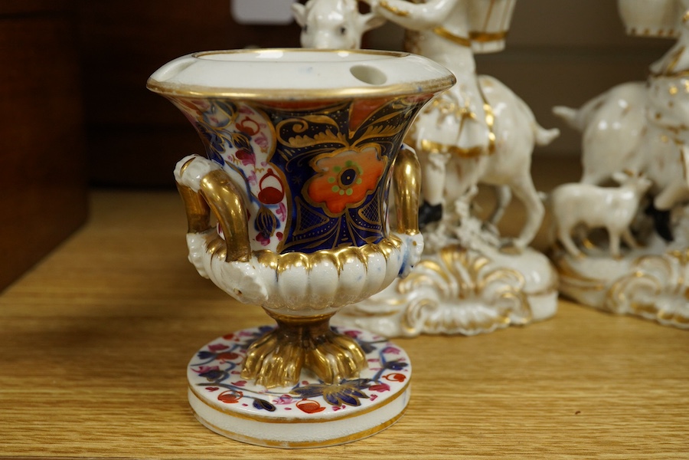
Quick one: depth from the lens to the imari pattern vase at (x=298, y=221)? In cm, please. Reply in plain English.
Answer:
The distance between the lens and the imari pattern vase at (x=298, y=221) is 38.8 cm.
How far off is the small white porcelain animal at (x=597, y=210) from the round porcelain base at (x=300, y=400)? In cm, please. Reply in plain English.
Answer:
In the real scene, the round porcelain base at (x=300, y=400) and the small white porcelain animal at (x=597, y=210) are separated by 17.3 cm, point to point.
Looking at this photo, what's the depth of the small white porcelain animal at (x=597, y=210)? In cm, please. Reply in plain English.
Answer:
The camera sees the small white porcelain animal at (x=597, y=210) at a depth of 50.7 cm.
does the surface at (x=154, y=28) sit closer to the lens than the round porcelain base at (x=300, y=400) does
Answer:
no
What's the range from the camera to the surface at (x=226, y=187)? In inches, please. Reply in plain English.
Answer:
The surface at (x=226, y=187) appears at a camera distance of 15.1 in.
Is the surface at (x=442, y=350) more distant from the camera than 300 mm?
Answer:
yes
